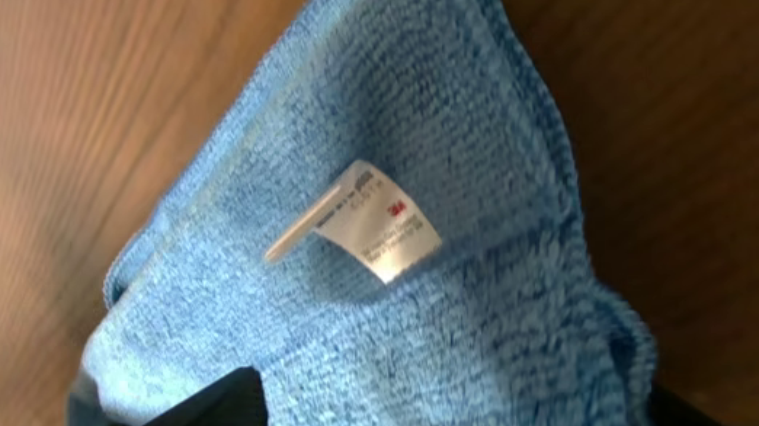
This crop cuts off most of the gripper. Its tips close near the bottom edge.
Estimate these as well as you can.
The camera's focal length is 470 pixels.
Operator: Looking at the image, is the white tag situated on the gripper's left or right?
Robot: Left
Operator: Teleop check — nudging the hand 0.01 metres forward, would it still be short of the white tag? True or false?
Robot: True
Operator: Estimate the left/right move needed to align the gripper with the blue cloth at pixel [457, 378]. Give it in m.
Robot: Right by 0.004 metres
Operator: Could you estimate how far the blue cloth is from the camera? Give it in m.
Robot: 0.103 metres
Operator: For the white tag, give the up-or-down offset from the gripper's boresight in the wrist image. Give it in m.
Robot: Up by 0.030 metres
